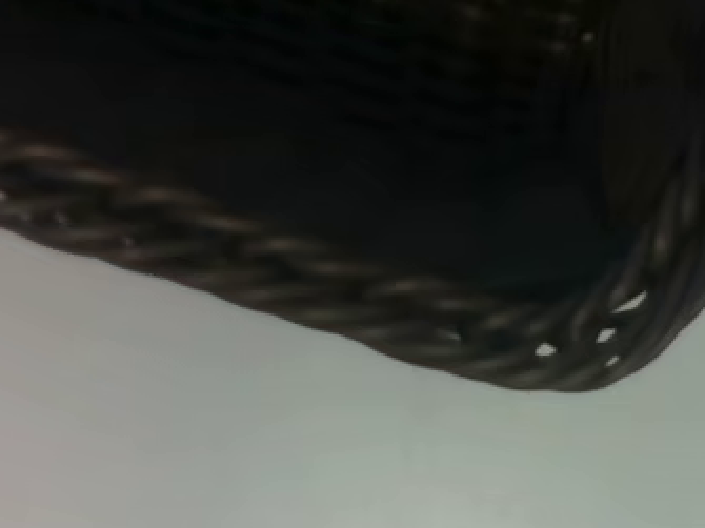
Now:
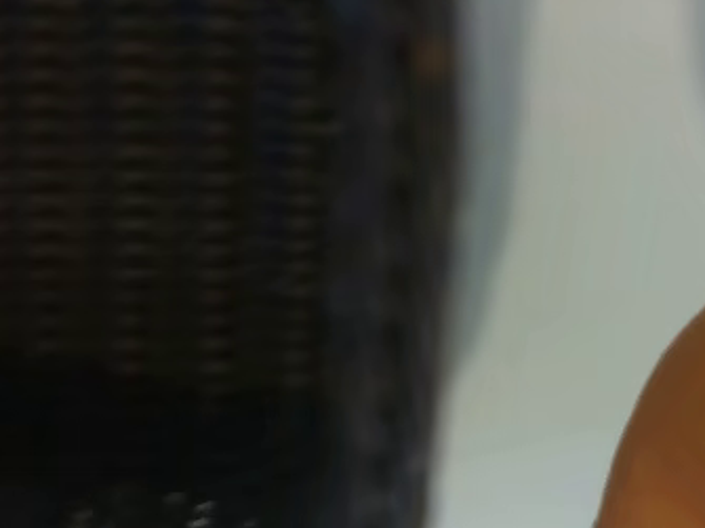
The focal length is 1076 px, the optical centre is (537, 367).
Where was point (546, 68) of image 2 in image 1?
out of view
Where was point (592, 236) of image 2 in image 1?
out of view
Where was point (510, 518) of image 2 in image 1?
out of view
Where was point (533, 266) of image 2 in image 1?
out of view
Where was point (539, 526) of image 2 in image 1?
out of view
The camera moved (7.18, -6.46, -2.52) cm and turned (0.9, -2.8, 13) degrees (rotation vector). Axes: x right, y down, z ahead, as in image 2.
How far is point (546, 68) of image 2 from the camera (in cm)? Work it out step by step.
In image 1: out of view, so can't triangulate
Estimated depth ≈ 26.4 cm
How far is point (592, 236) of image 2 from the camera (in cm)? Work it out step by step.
In image 1: out of view, so can't triangulate
Estimated depth ≈ 26.9 cm
